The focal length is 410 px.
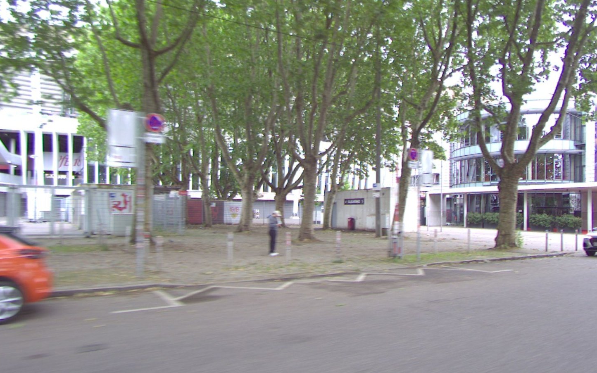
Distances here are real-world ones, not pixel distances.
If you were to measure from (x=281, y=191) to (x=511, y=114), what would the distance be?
2113 cm

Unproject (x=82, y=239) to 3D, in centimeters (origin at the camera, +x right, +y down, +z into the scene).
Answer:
(-946, 225, 1750)

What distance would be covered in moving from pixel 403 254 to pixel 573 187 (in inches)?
1517

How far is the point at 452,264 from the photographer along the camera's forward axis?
12635 millimetres

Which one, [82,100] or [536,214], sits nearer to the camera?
[82,100]

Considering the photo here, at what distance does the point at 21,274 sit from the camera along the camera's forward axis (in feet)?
19.0

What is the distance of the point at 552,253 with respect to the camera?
16916 millimetres

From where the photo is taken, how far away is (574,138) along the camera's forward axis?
48.4 m

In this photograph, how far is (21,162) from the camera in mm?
58562

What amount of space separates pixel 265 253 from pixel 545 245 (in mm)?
15079

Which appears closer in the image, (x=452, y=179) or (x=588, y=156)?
(x=588, y=156)

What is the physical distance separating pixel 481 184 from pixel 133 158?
155 feet

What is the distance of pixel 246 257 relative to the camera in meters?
13.3

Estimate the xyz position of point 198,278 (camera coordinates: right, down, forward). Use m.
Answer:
(-2.36, 2.08, 9.46)

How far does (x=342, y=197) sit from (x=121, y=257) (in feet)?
87.4

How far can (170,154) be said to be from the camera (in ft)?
120

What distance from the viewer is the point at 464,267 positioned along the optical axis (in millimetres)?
11648

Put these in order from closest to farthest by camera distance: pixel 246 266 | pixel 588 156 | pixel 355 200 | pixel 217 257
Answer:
1. pixel 246 266
2. pixel 217 257
3. pixel 355 200
4. pixel 588 156

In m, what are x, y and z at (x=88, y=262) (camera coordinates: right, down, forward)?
(-5.71, 2.00, 10.84)

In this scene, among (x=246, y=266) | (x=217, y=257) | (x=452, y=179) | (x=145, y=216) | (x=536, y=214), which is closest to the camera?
(x=246, y=266)

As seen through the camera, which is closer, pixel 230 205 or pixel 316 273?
pixel 316 273

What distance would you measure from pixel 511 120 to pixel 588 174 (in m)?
35.6

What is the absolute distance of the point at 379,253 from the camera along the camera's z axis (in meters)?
15.3
